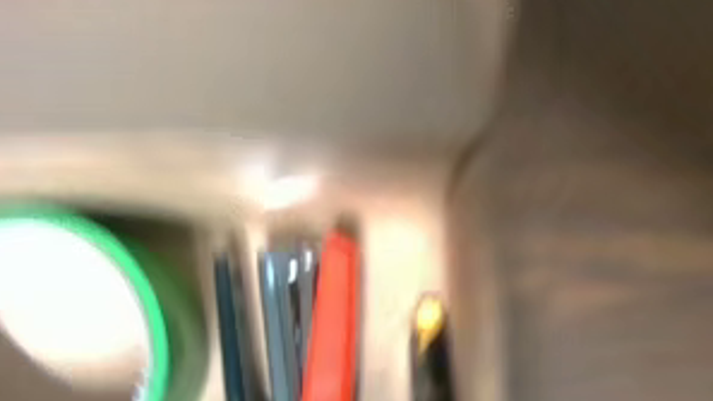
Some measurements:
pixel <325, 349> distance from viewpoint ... 25.2 cm
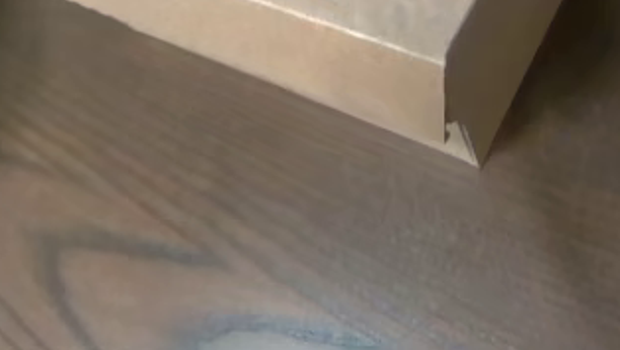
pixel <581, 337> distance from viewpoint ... 24.1 cm
